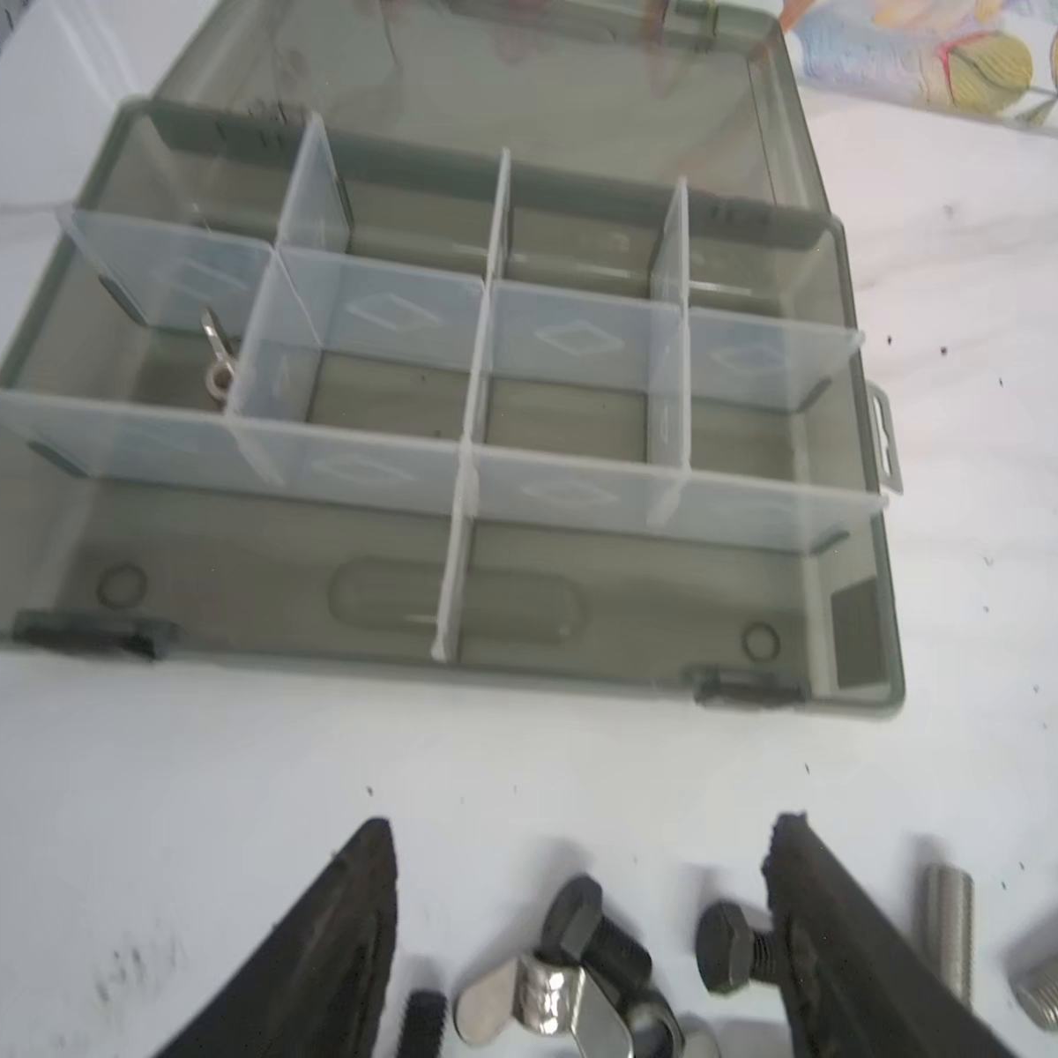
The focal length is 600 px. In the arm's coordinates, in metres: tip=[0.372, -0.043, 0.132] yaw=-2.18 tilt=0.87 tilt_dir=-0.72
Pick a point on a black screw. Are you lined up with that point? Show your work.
Black screw: at (737, 949)
Where the gripper would land if lowered vertically: (532, 816)
Gap right in the picture ≈ 0.063 m
Gap up in the picture ≈ -0.035 m
Picture right, in the arm's axes = (cos(yaw), sin(yaw)) = (cos(-2.18), sin(-2.18)) = (-0.572, -0.820)
Picture up, in the arm's axes = (-sin(yaw), cos(yaw)) = (0.820, -0.572)
Move = gap right × picture right + gap up × picture up = 0.063 × (-0.572, -0.820) + (-0.035) × (0.820, -0.572) = (-0.065, -0.032) m
Target = tip + move = (0.372, -0.043) + (-0.065, -0.032) = (0.307, -0.075) m
Distance to move = √((-0.065)² + (-0.032)²) = 0.072 m
Lined up (within 0.02 m)? 0.072 ≥ 0.02, so no
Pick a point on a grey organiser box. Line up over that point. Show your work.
Grey organiser box: at (549, 314)
Where the gripper would land if lowered vertically: (532, 816)
Gap right in the picture ≈ 0.000 m
Gap up in the picture ≈ 0.163 m
Picture right, in the arm's axes = (cos(yaw), sin(yaw)) = (cos(-2.18), sin(-2.18)) = (-0.572, -0.820)
Picture up, in the arm's axes = (-sin(yaw), cos(yaw)) = (0.820, -0.572)
Move = gap right × picture right + gap up × picture up = 0.000 × (-0.572, -0.820) + 0.163 × (0.820, -0.572) = (0.134, -0.093) m
Target = tip + move = (0.372, -0.043) + (0.134, -0.093) = (0.506, -0.136) m
Distance to move = √(0.134² + (-0.093)²) = 0.163 m
Already lined up (within 0.02 m)? 0.163 ≥ 0.02, so no
